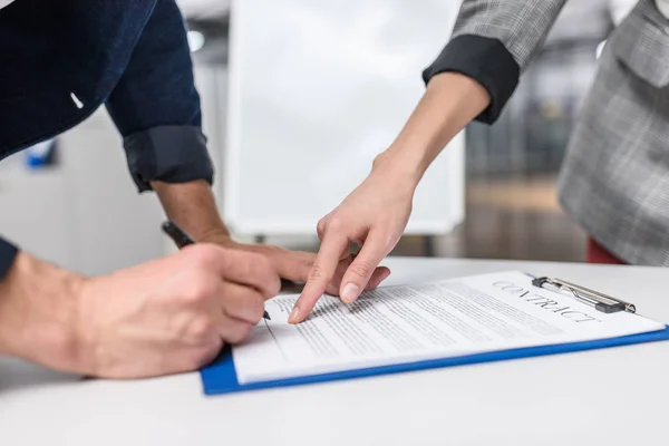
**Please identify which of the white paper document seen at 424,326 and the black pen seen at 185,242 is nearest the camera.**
white paper document

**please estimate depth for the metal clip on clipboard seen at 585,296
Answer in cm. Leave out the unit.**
73.4

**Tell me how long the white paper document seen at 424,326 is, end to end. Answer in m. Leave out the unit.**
0.297

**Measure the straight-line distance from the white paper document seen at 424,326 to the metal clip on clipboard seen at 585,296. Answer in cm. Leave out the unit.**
14.0

